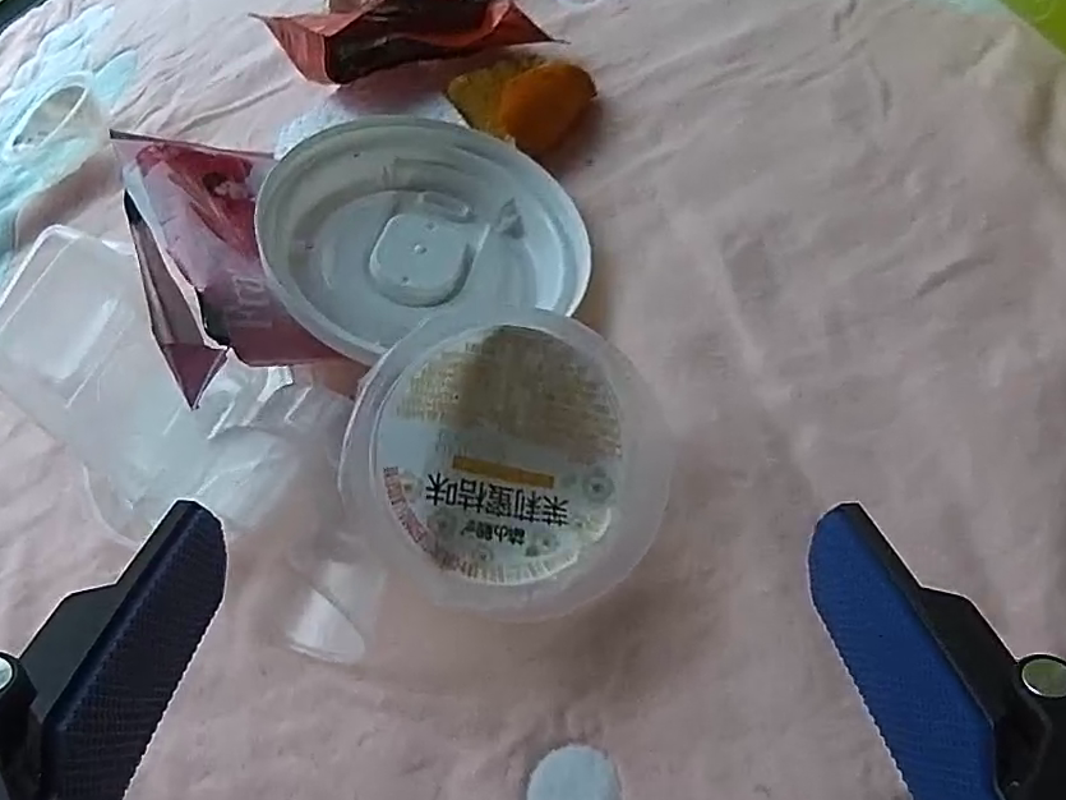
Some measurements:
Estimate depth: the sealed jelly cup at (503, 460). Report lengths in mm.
around 170 mm

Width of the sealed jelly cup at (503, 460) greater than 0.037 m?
yes

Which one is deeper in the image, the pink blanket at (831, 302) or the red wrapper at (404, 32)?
the red wrapper

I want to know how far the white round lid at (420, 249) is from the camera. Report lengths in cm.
around 23 cm

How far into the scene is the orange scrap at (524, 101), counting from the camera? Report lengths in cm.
around 26 cm

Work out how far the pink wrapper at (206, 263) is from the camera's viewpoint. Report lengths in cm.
around 21 cm

